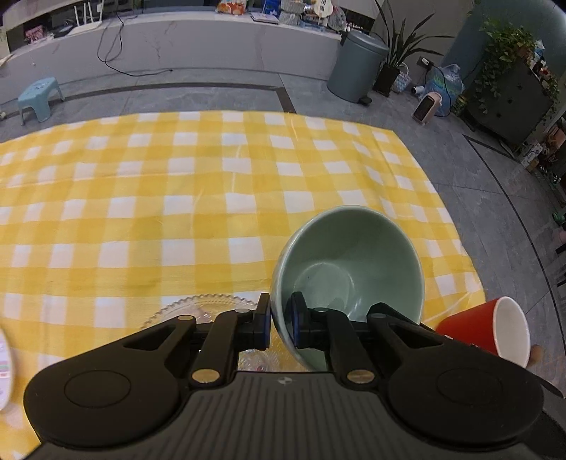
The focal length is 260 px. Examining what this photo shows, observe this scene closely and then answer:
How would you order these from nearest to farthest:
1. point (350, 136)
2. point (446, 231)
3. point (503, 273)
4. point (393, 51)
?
1. point (446, 231)
2. point (350, 136)
3. point (503, 273)
4. point (393, 51)

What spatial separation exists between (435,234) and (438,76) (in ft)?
6.447

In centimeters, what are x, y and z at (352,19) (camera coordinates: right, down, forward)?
(45.2, -143.4, 126.7)

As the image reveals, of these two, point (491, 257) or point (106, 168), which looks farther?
point (491, 257)

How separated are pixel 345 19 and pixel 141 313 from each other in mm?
1843

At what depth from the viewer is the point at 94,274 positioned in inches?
7.82

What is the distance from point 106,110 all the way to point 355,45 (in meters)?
1.282

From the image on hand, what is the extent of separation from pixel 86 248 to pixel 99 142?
165mm

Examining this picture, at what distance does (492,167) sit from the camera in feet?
5.126

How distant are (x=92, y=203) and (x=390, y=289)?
0.979 feet

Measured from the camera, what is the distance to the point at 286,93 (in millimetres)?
1237

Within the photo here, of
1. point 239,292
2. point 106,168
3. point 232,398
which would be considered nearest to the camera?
point 232,398

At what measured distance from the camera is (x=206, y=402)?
1.94 inches

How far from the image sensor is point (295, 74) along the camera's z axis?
137.7 centimetres

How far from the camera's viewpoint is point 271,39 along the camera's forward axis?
1.159m

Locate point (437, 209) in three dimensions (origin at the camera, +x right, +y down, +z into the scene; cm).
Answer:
(24.4, -4.3, 36.9)

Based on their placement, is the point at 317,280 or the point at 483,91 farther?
the point at 483,91

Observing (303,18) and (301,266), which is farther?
(303,18)

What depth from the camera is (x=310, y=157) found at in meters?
0.347

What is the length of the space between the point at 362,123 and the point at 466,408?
55.79 inches

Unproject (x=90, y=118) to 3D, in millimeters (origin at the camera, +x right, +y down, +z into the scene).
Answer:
(-870, -528, 855)

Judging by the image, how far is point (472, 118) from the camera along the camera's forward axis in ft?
5.899

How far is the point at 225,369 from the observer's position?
6.3 cm
